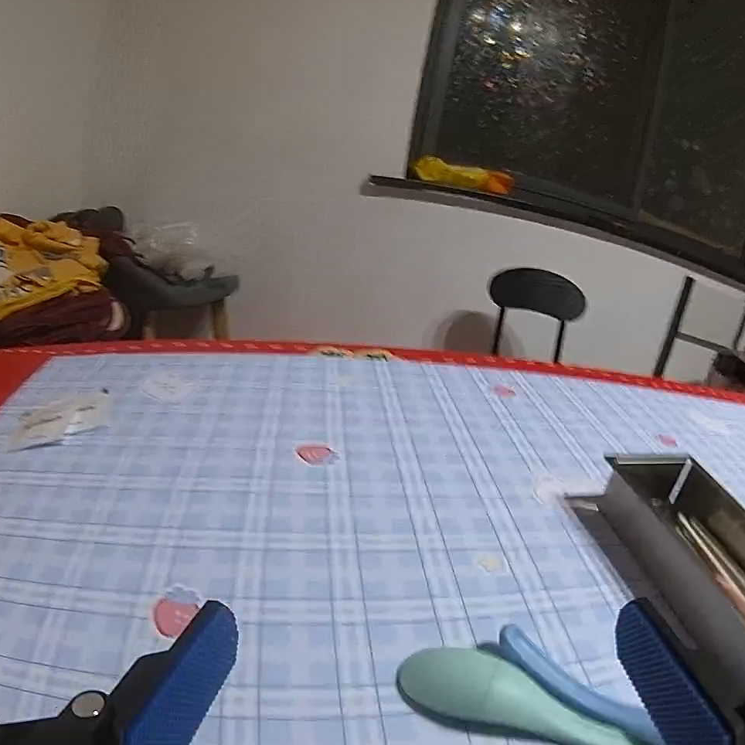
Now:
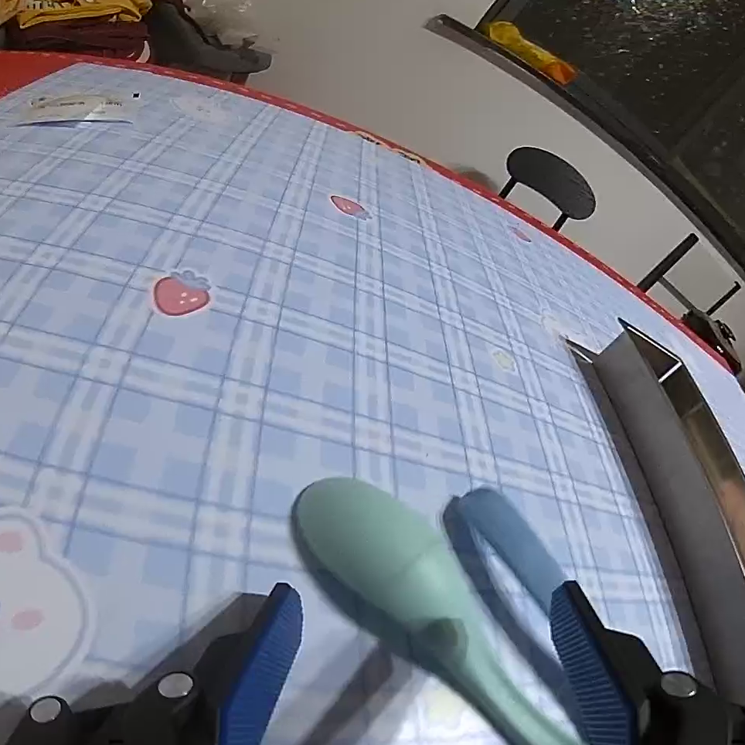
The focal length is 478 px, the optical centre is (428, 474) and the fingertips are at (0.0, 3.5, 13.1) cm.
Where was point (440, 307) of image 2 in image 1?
[418, 534]
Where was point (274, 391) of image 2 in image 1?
[266, 686]
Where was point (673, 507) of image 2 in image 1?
[708, 629]
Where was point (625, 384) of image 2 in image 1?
[633, 521]
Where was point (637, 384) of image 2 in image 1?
[643, 518]
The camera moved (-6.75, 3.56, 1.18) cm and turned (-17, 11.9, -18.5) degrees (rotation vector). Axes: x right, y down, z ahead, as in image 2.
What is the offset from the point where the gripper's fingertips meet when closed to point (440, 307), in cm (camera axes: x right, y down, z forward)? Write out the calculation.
Same point in image 1: (418, 534)
Lens distortion: small
With the camera's turn undone = (418, 534) rotated by (17, -11.9, 18.5) degrees = (321, 370)
Shift in x = 321 - 440 = -119 px
Pixels from centre = 321 - 428 = -107 px
Depth = (focal length * move right - pixels from centre * move ahead) / shift = (478 * (-6.75) - (-107) * 1.18) / (-119) = (-3226.5 - (-126.26)) / (-119) = -3100.24 / (-119) = 26.1 cm
Right of the camera ~ 0.7 cm
Down from the camera ~ -9.5 cm
Offset = (right, down, depth) - fingertips = (0.7, -9.5, 26.1) - (0.0, 3.5, 13.1) = (0.7, -13.0, 13.0) cm
Is that point where the fingertips would close? no
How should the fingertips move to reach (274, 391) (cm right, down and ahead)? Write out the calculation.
Same point in image 1: (266, 686)
Lens distortion: too large to triangulate
Depth ~ 16.4 cm
Right of the camera ~ -5.5 cm
Down from the camera ~ -3.0 cm
Offset = (right, down, depth) - fingertips = (-5.5, -3.0, 16.4) - (0.0, 3.5, 13.1) = (-5.5, -6.5, 3.3) cm
Is that point where the fingertips would close? no
